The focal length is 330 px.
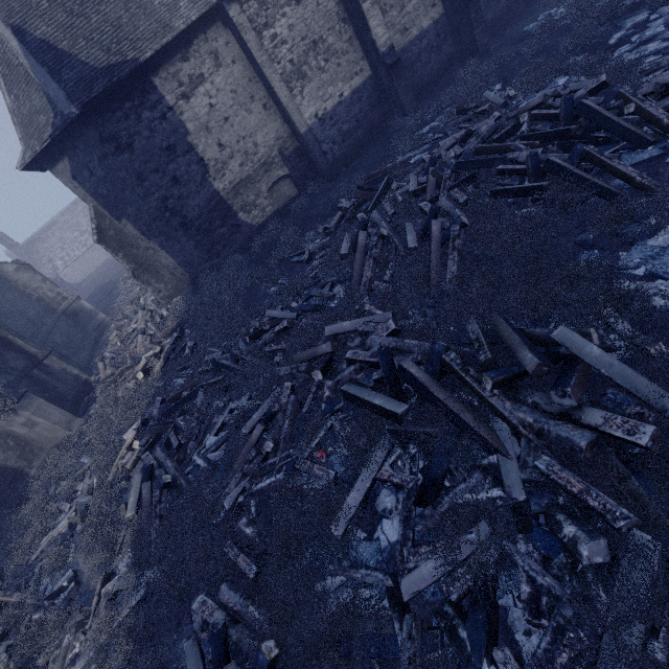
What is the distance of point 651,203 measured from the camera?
4.98m

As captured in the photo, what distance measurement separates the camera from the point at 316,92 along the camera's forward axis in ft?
44.4

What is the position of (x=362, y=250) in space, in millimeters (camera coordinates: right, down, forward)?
(699, -2123, 8438)

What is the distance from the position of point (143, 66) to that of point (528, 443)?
15638 millimetres

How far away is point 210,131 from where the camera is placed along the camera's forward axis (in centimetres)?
1302

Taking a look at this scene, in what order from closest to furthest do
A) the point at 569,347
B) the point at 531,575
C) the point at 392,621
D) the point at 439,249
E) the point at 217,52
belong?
the point at 531,575 < the point at 392,621 < the point at 569,347 < the point at 439,249 < the point at 217,52

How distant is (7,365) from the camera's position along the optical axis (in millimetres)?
12664

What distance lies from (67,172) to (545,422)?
1727 cm

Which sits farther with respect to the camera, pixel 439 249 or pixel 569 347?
pixel 439 249

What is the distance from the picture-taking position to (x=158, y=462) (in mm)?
7578

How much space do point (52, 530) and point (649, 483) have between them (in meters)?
12.3

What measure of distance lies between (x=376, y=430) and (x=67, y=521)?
8.75 meters

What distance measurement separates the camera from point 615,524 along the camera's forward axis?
291 centimetres

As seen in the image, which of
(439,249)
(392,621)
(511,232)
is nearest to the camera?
(392,621)

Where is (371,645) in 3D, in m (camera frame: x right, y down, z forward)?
(0.38, 3.18, 3.42)

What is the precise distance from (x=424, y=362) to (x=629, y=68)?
896 cm

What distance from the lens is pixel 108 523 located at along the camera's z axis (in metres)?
7.43

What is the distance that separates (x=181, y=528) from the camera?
587 cm

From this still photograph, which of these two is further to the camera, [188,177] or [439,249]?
[188,177]

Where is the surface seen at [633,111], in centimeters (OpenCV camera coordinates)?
(571, -425, 638)

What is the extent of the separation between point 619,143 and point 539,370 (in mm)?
5583

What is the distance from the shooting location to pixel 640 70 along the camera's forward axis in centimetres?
746

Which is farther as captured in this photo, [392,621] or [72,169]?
[72,169]
